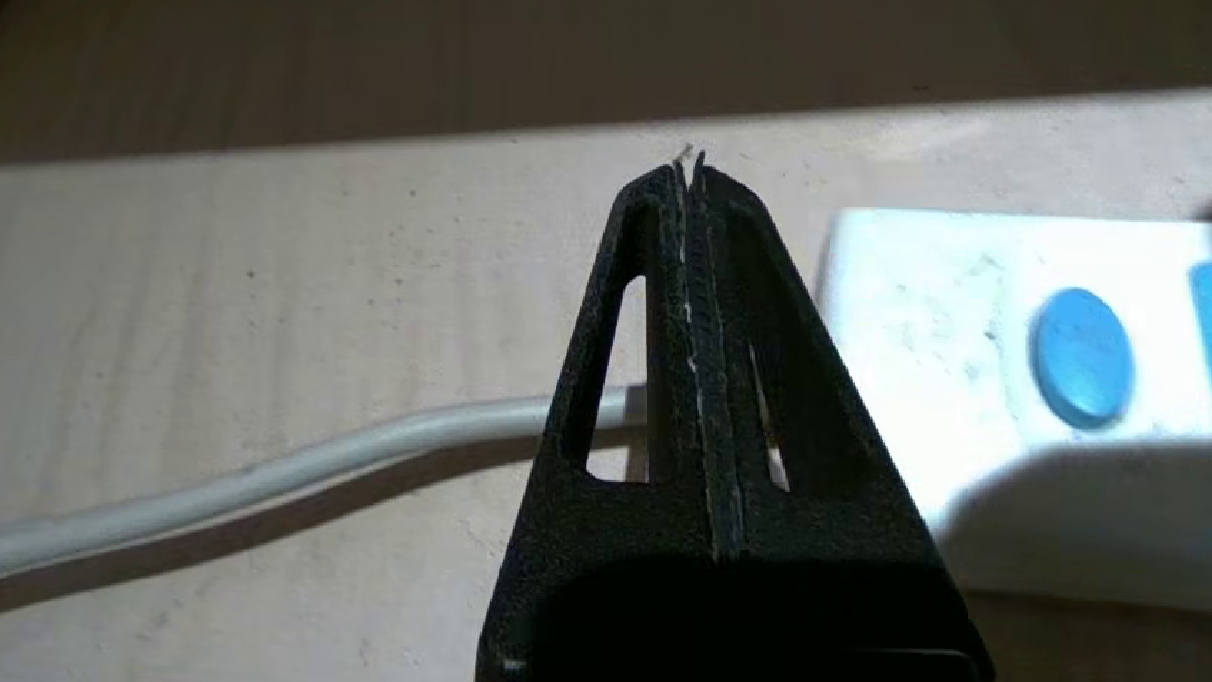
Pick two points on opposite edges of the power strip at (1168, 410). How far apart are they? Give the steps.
True size ≈ 5.6 cm
Edge pixels: (1159, 604), (1177, 222)
Size in pixels = √((1177 - 1159)² + (604 - 222)²) = 382 px
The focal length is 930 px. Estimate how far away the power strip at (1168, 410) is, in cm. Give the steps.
Distance = focal length × true size / size in pixels = 930 × 5.6 / 382 = 13.6 cm
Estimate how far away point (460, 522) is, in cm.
15.7
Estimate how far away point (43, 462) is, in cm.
17.6
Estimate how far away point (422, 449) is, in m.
0.161
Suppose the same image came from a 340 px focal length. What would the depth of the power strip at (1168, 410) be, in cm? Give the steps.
Distance = focal length × true size / size in pixels = 340 × 5.6 / 382 = 5.0 cm
